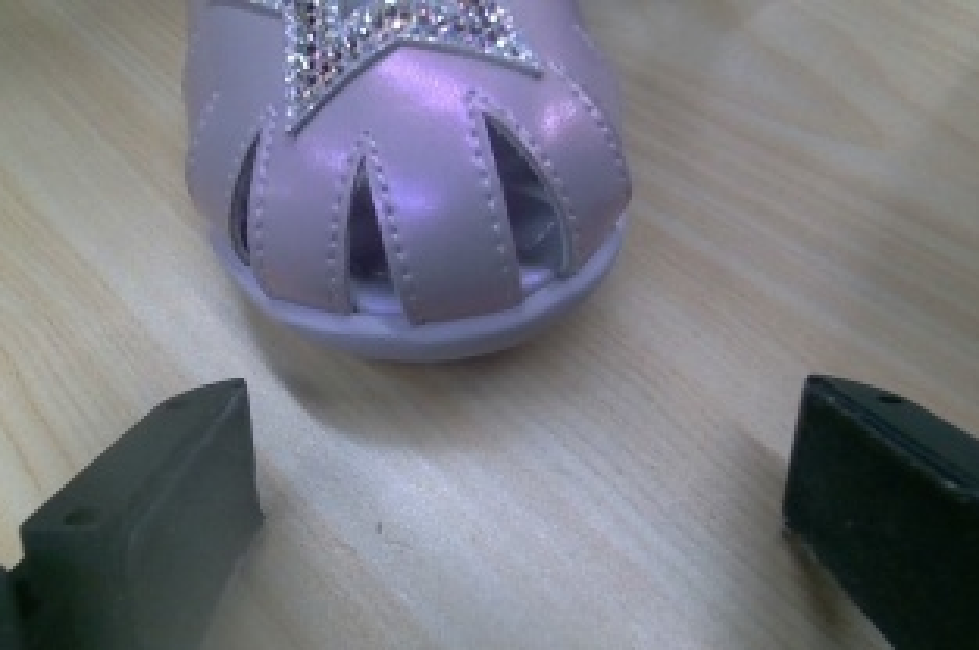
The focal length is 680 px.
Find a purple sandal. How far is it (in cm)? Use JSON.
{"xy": [411, 173], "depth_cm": 8.7}
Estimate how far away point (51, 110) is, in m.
0.15
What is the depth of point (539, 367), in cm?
11.5
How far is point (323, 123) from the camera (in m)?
0.09
